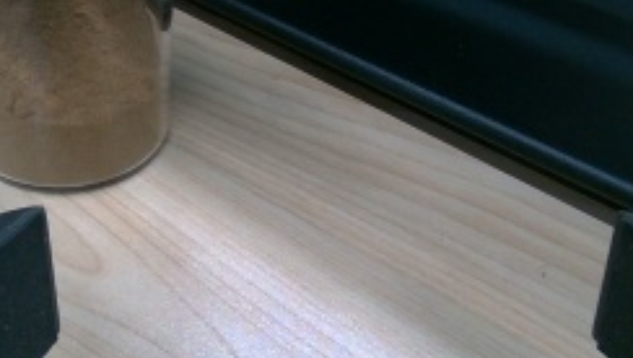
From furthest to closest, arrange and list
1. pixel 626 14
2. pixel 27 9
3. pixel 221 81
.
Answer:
pixel 626 14, pixel 221 81, pixel 27 9

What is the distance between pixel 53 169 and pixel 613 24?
196 mm

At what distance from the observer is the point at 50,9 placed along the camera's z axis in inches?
3.94

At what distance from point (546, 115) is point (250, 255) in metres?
0.095

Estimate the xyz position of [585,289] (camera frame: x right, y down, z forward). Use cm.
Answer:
(6.1, 2.5, 13.3)

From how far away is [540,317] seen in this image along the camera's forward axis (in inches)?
4.93

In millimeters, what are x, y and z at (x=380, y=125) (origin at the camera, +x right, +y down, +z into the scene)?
(18, -15, 162)

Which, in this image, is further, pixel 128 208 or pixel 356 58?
pixel 356 58

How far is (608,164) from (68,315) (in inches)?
5.36

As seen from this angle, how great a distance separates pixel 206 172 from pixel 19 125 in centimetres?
4.4

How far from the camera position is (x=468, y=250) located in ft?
0.443

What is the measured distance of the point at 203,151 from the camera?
5.63 inches

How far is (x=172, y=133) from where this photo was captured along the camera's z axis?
0.478ft

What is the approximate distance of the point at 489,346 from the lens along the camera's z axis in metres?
0.118

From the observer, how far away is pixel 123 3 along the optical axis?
108 millimetres

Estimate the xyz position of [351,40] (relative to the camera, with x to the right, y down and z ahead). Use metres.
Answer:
(0.010, -0.043, 0.175)

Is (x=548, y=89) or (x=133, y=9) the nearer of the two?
(x=133, y=9)

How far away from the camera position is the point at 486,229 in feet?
0.463

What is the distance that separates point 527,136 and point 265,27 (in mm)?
84

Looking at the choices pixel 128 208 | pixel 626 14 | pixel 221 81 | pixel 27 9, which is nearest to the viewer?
pixel 27 9

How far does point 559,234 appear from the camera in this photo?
0.472 ft

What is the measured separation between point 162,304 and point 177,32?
0.101 meters

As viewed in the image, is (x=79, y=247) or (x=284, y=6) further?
(x=284, y=6)
